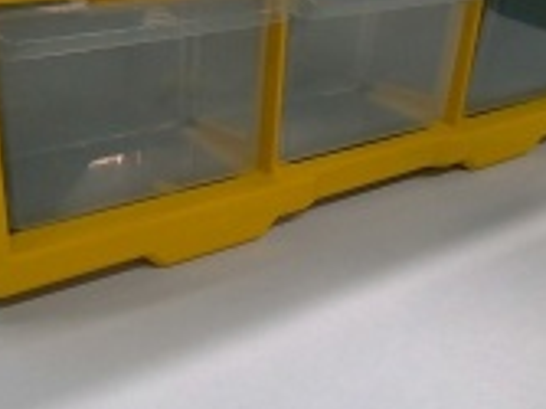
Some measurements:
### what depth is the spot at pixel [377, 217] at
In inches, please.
13.2 inches

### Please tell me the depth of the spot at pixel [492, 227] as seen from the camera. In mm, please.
335 millimetres

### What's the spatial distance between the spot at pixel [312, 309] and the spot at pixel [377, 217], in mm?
84 millimetres

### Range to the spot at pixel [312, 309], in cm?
26.5 centimetres

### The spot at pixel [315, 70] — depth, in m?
0.313 metres

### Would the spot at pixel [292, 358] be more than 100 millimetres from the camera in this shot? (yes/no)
Yes

